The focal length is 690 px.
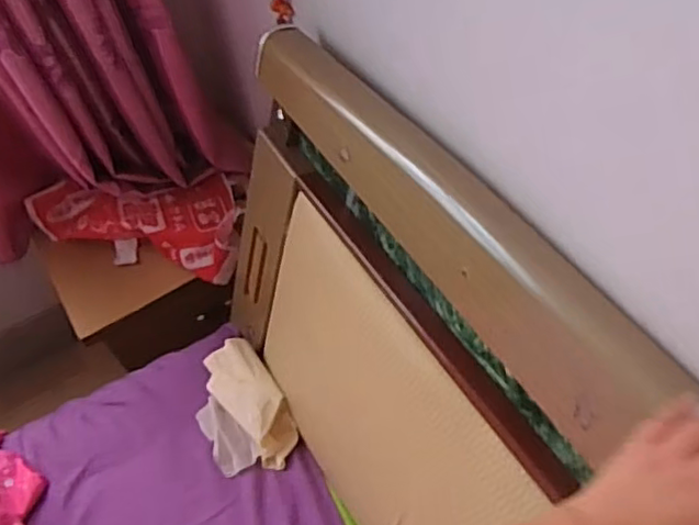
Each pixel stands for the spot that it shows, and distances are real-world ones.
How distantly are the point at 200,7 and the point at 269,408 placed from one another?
2.392 ft

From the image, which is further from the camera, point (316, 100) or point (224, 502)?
point (224, 502)

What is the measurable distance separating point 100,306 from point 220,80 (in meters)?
0.489

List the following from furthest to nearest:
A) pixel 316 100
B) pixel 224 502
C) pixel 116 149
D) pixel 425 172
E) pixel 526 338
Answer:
pixel 116 149 → pixel 224 502 → pixel 316 100 → pixel 425 172 → pixel 526 338

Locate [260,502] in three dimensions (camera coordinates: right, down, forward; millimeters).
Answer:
(-127, 342, 991)

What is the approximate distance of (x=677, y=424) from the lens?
1.516ft

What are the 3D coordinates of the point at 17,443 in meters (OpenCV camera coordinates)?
(-0.528, 0.287, 1.104)

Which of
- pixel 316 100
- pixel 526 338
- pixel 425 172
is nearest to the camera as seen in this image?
pixel 526 338

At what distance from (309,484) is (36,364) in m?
1.163

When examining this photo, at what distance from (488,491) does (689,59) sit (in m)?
0.440

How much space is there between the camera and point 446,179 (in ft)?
2.155

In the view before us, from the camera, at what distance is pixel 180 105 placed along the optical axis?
1198 millimetres

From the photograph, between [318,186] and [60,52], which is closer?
[318,186]

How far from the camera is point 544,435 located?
0.648 metres

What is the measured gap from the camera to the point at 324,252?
33.00 inches

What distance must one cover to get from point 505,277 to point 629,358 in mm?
122

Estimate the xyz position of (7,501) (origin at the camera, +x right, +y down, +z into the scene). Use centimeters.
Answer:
(-48.7, 33.9, 98.8)

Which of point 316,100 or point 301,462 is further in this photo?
point 301,462

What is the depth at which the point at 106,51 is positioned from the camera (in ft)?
3.482

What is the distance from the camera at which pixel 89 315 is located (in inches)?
51.10

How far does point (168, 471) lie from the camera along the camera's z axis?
3.306ft

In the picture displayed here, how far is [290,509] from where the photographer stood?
0.982 metres

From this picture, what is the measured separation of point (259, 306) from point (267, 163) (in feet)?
0.843
